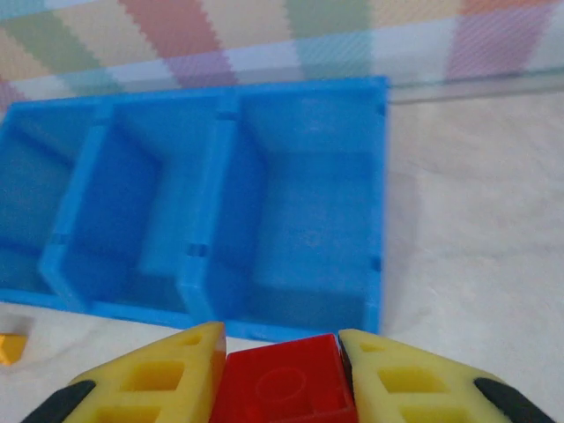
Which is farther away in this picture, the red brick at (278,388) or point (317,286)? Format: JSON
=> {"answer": "point (317,286)"}
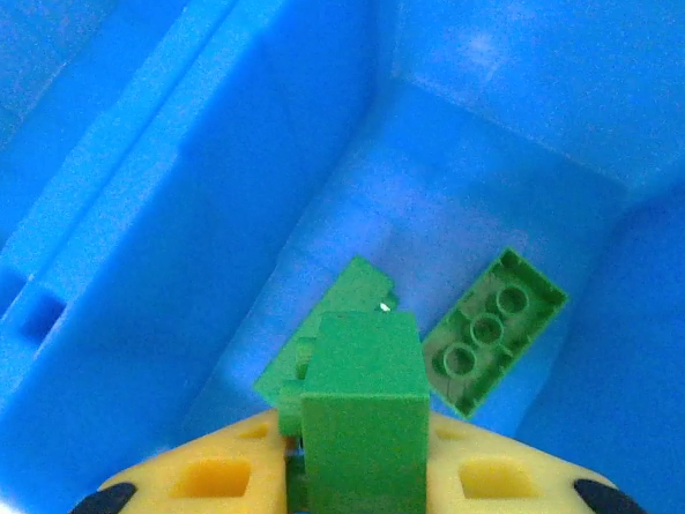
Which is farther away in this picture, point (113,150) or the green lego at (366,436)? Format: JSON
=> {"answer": "point (113,150)"}
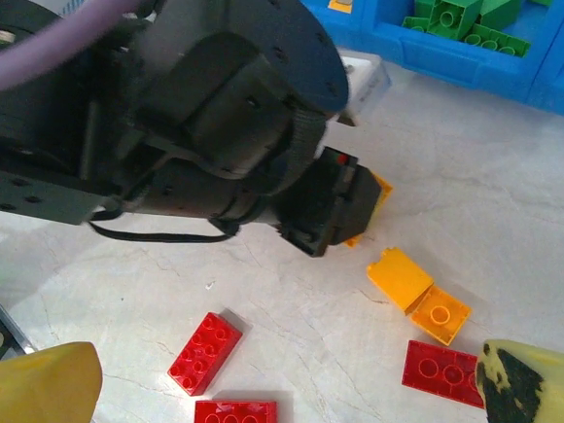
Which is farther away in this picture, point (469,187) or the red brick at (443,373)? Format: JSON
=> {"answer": "point (469,187)"}
